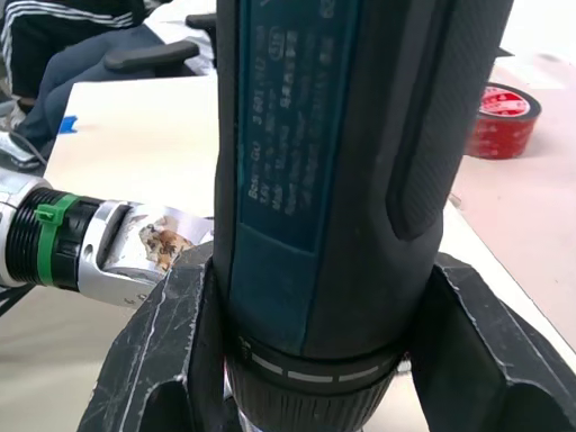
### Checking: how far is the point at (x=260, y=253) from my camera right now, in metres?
That's 0.063 m.

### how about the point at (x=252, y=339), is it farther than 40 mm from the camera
Yes.

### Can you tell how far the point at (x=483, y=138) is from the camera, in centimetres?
Looks like 48.5 cm.

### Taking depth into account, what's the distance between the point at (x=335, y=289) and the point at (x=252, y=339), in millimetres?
approx 19 mm

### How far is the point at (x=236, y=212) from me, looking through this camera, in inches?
Around 2.5 in.

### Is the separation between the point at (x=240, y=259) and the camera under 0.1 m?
Yes.

